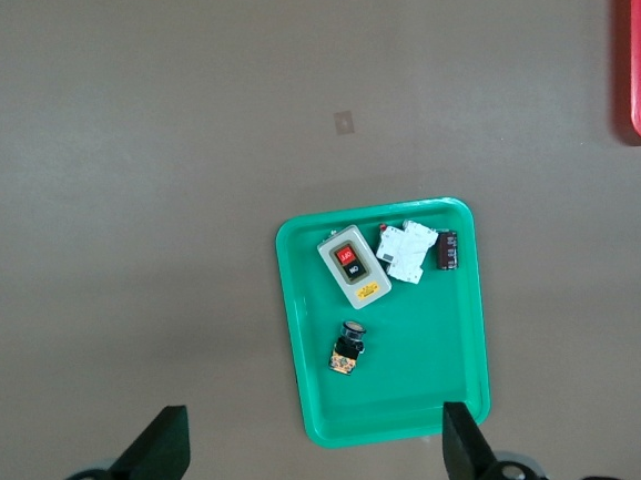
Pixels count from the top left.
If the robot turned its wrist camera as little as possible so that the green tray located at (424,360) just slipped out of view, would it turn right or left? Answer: Left.
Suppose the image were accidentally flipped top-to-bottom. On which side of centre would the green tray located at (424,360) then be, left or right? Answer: Right.
